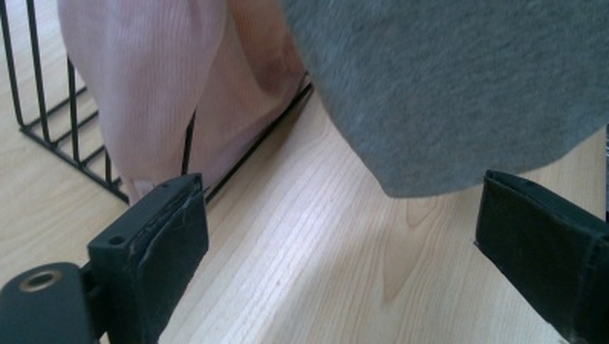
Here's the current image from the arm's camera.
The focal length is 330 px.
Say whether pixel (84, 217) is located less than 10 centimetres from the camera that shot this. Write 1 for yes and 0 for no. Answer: 0
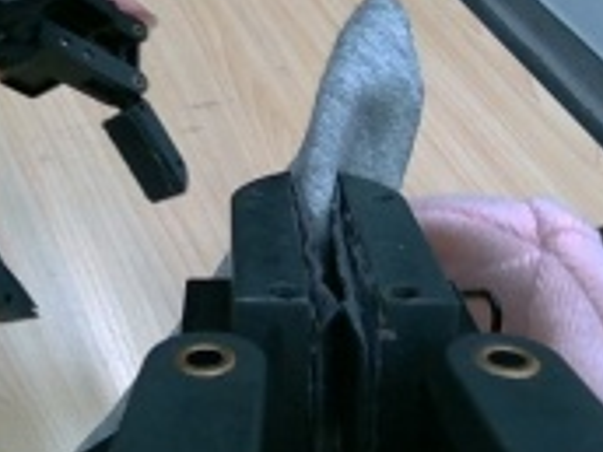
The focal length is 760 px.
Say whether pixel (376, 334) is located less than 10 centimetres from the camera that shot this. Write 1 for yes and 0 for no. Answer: 1
